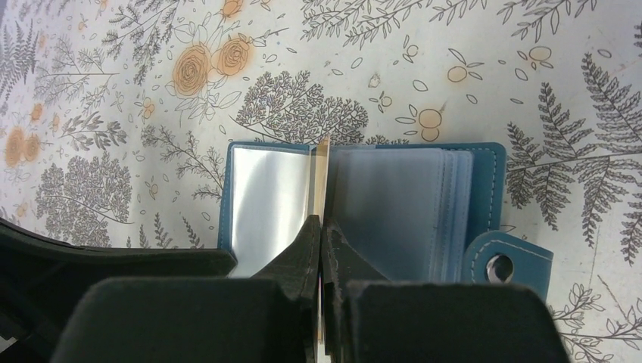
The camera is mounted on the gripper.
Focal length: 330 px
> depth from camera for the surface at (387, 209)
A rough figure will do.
It's roughly 15 cm from the lens.
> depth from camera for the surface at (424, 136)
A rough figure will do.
It's roughly 16 cm from the lens.
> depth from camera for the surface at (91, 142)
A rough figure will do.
It's roughly 29 cm from the lens.
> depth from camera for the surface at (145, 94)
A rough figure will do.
It's roughly 26 cm from the lens.
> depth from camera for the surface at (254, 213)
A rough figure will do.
It's roughly 19 cm from the lens.
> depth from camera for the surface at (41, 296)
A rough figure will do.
It's roughly 13 cm from the lens.
